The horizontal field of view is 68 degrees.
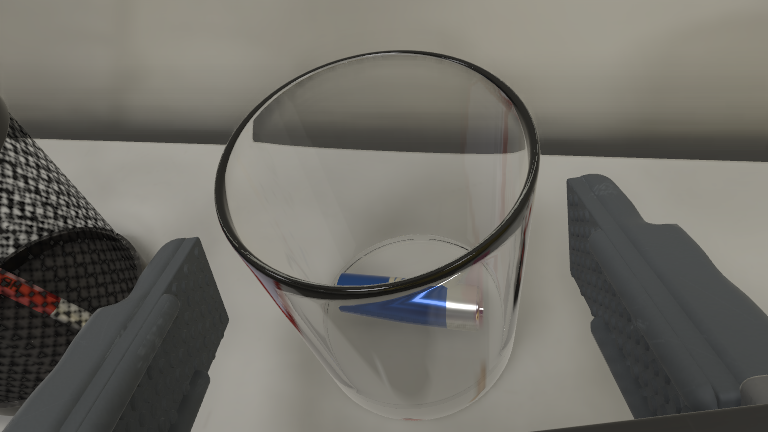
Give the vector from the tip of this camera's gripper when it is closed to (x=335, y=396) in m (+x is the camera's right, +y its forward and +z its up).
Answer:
(-0.018, 0.046, -0.053)

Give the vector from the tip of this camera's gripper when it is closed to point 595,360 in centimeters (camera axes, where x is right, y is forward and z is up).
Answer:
(7.0, 3.9, -3.8)

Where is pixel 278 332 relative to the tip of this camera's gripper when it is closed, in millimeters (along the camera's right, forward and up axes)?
(-41, 66, -34)

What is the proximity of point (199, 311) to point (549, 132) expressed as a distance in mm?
187

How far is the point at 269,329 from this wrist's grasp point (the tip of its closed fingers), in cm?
8.8

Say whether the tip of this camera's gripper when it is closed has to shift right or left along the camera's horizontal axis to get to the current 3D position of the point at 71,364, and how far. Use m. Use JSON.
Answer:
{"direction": "left", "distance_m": 0.060}

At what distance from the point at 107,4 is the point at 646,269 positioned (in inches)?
10.16

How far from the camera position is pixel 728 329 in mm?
85

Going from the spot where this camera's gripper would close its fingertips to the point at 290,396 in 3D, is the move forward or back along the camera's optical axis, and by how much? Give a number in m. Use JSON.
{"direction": "forward", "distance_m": 0.049}

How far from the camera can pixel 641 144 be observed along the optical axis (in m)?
0.264

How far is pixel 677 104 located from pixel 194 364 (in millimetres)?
216

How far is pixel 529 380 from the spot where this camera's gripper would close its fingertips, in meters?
0.076

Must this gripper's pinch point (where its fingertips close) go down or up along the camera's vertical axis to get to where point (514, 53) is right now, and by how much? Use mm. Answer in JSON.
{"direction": "up", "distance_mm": 78}

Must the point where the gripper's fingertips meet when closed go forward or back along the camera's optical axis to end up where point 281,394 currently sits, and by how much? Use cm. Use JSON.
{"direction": "forward", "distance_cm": 5.0}

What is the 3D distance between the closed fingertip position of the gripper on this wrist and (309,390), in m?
0.076

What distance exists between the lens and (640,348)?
0.106 meters

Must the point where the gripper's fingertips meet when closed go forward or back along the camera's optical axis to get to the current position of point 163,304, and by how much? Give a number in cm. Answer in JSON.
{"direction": "back", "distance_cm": 2.9}

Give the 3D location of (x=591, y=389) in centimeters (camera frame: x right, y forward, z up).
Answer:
(6.8, 18.7, -5.6)

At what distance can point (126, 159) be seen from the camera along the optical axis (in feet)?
0.974

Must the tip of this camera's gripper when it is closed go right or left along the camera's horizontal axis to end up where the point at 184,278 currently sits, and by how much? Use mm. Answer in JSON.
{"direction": "left", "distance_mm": 49}
